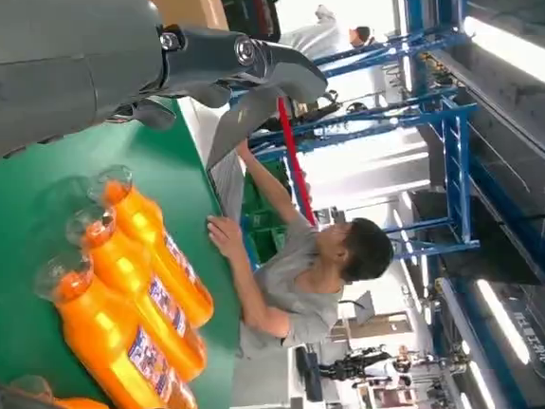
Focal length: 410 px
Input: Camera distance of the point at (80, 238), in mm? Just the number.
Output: 424
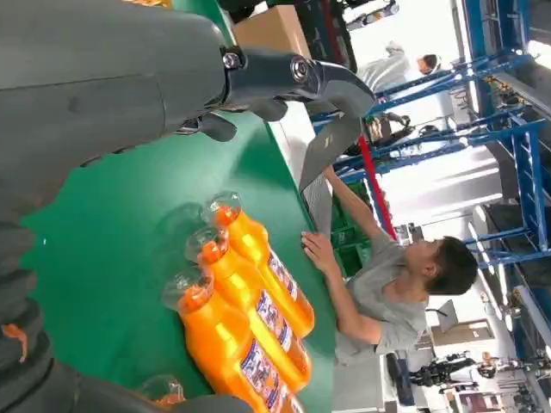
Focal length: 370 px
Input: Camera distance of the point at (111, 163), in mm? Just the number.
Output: 404
